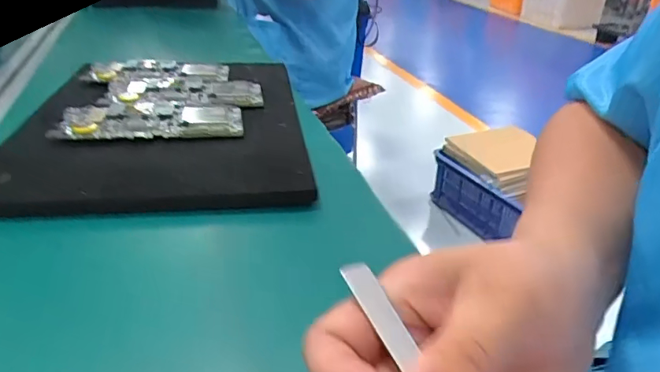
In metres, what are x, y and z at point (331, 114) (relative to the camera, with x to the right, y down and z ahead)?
(0.003, -0.171, 1.197)

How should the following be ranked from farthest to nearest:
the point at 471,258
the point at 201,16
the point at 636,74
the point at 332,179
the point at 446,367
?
the point at 201,16 → the point at 332,179 → the point at 636,74 → the point at 471,258 → the point at 446,367

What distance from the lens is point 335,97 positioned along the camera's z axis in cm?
116.9

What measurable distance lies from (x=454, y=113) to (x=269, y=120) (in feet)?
7.282

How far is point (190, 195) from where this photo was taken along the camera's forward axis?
34.5 centimetres

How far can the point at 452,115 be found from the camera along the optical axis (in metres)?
2.548

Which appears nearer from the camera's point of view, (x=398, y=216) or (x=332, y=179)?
(x=332, y=179)

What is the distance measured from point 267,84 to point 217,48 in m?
0.277

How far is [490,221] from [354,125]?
54.0 centimetres

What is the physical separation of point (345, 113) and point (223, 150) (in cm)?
85.1

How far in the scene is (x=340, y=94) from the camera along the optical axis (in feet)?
3.888

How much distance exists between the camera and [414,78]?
98.67 inches

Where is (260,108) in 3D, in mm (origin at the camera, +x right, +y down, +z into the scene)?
(-68, -76, 490)

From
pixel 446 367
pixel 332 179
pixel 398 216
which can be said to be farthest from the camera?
pixel 398 216

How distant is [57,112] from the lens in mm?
430

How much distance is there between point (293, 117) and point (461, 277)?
1.062ft

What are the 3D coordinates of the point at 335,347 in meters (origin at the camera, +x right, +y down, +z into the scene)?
(0.002, 0.053, 0.165)

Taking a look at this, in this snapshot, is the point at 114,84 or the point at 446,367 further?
the point at 114,84

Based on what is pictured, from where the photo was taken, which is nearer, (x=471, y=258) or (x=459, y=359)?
(x=459, y=359)

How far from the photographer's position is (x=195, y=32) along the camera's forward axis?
2.490 ft

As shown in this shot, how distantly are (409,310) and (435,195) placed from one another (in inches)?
60.39

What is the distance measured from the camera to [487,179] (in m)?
1.460

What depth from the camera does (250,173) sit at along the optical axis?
370mm
